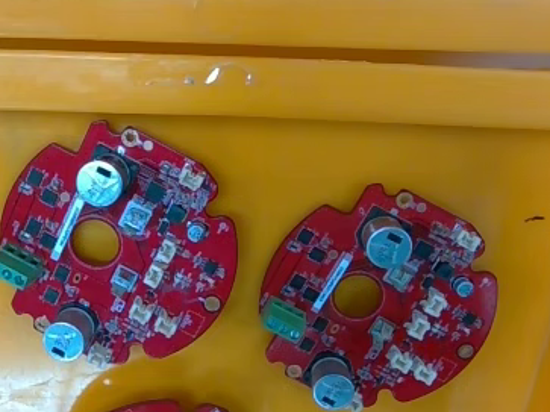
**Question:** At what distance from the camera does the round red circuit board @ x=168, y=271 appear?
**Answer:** approximately 22.6 centimeters

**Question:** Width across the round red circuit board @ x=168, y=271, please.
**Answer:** approximately 9.0 centimeters

